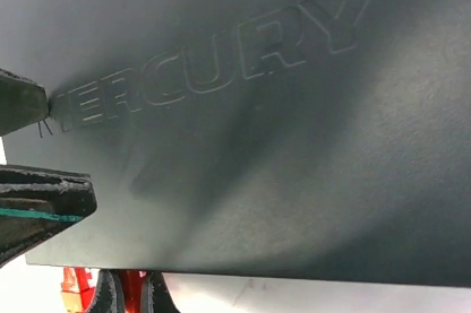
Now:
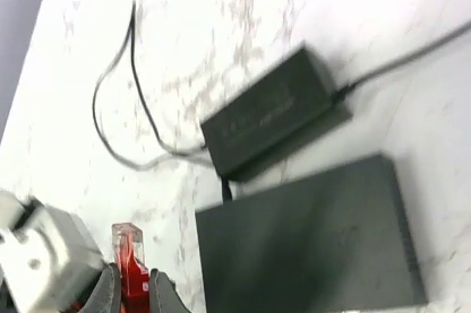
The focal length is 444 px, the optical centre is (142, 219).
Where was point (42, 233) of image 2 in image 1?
out of view
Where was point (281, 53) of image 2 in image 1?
out of view
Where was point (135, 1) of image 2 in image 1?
out of view
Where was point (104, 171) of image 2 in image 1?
out of view
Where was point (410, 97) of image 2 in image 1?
out of view
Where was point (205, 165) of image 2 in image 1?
out of view
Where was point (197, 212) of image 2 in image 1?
out of view
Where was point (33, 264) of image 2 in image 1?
out of view
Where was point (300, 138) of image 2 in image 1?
out of view
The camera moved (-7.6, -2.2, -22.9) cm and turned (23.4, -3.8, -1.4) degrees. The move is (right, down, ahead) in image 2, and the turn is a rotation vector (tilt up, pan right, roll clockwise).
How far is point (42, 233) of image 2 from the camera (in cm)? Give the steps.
Same point in image 1: out of view, so can't triangulate
Estimated depth ≈ 22.4 cm
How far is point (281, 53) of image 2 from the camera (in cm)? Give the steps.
Same point in image 1: out of view, so can't triangulate
Estimated depth ≈ 37.5 cm
